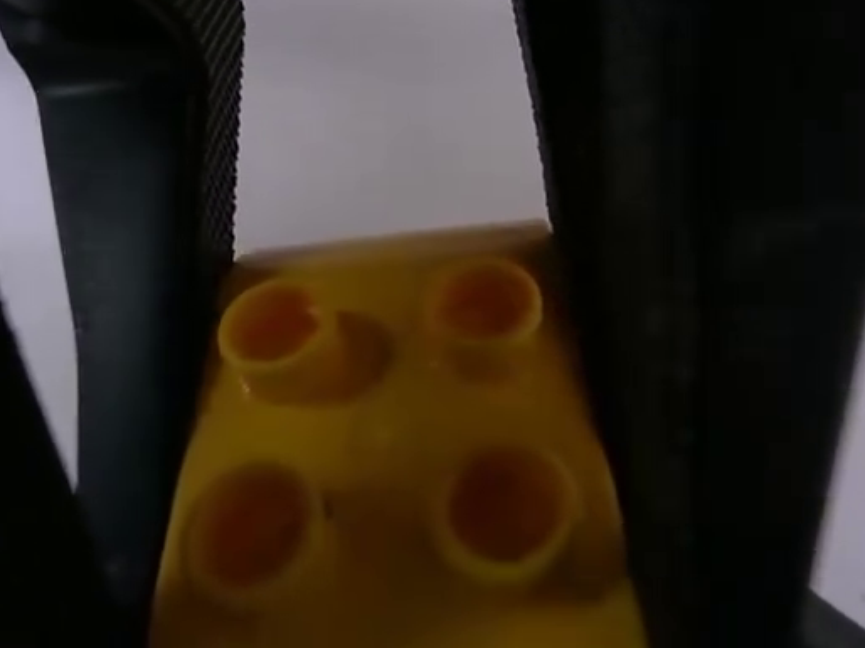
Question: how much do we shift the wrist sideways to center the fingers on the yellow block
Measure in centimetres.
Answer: I'd say 0.5 centimetres to the left.

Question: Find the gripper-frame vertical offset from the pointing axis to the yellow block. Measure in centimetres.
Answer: 3.3 centimetres up.

